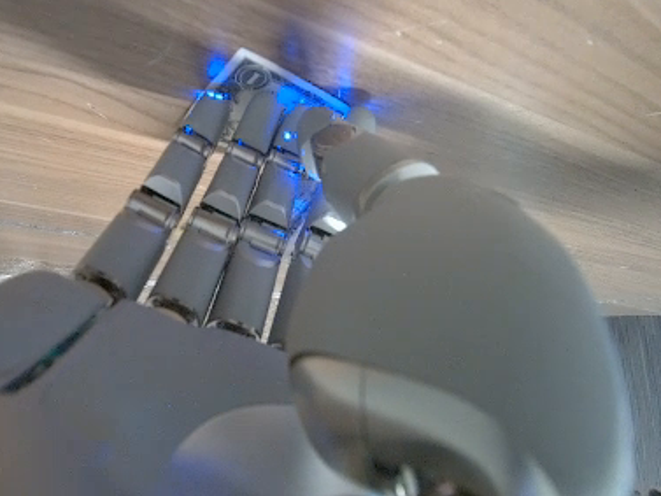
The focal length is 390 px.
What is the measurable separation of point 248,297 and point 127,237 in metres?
0.035

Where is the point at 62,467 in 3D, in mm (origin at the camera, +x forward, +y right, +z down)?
(48, -36, 27)

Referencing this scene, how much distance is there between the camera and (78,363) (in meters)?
0.057

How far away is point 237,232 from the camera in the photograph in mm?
110

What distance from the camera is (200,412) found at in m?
0.060

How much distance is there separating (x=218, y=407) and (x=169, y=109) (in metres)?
0.143

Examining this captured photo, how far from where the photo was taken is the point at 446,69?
0.481 ft

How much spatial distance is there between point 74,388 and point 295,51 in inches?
4.65

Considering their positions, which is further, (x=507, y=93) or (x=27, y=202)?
(x=27, y=202)

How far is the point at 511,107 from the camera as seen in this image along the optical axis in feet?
0.559

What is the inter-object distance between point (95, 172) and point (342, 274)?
23.4cm

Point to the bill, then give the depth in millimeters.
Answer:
[288,81], 138 millimeters

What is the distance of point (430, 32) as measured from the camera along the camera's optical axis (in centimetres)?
12.9

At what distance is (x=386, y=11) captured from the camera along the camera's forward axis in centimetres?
12.1

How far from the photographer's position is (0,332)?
5.4 cm

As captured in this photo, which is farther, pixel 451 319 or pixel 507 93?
pixel 507 93

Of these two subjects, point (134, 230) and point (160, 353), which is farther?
point (134, 230)

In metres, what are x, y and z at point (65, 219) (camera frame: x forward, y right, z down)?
(0.332, -0.250, -0.024)
